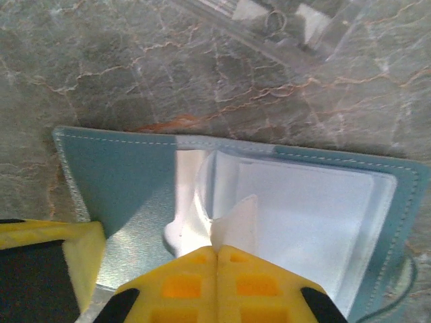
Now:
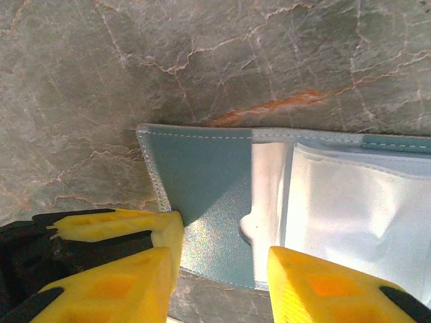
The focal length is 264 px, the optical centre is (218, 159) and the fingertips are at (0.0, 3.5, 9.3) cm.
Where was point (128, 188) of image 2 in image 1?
[20, 208]
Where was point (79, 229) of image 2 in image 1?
out of view
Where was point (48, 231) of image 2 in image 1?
out of view
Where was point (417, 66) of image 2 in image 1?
[263, 100]
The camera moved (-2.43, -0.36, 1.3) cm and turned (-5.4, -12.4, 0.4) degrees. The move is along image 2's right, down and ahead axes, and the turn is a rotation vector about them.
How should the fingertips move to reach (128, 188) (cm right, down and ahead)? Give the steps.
In image 1: (20, 208)
Lens distortion: small, but the parallax is too slight for a reliable depth
Depth by eye ≈ 16.1 cm
Right of the camera = (x − centre x) × depth / focal length = (128 − 218) × 16.1 / 264 = -5.5 cm
Down from the camera = (y − centre y) × depth / focal length = (188 − 159) × 16.1 / 264 = 1.8 cm
From the fingertips = (right, down, depth) − fingertips = (-5.5, 1.8, 16.1) − (0.0, 3.5, 9.3) = (-5.5, -1.7, 6.8) cm
Would closing now pinch that exact spot? no
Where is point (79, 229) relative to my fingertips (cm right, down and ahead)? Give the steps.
In image 1: out of view, so can't triangulate
Depth by eye ≈ 11.3 cm
Right of the camera = (x − centre x) × depth / focal length = (79 − 218) × 11.3 / 264 = -5.9 cm
Down from the camera = (y − centre y) × depth / focal length = (229 − 159) × 11.3 / 264 = 3.0 cm
From the fingertips = (right, down, depth) − fingertips = (-5.9, 3.0, 11.3) − (0.0, 3.5, 9.3) = (-5.9, -0.5, 2.0) cm
Would closing now pinch that exact spot? no
